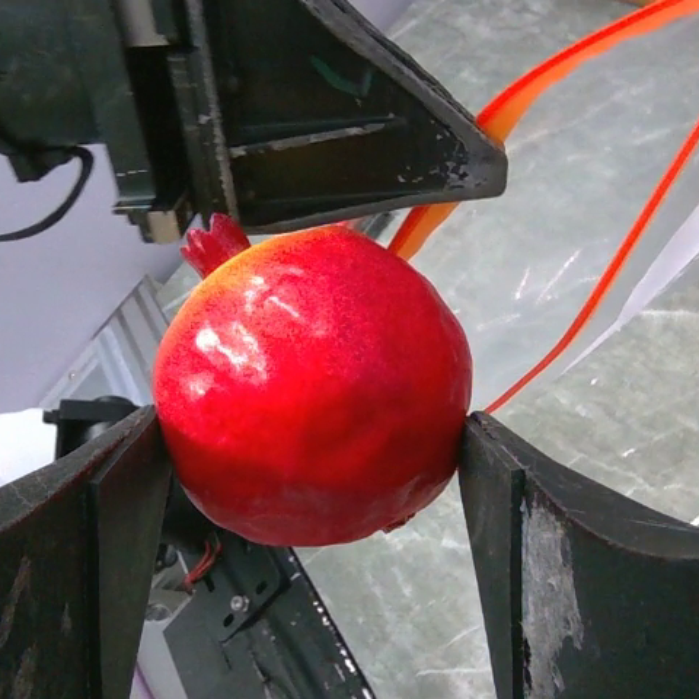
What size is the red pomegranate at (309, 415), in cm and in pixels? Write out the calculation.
True size ≈ 6.8 cm
Endpoints: (300, 547), (323, 227)
Size in the image = √((323 − 300)² + (547 − 227)²) = 321 px
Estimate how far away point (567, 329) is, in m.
0.399
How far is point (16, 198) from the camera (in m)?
0.568
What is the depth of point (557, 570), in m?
0.078
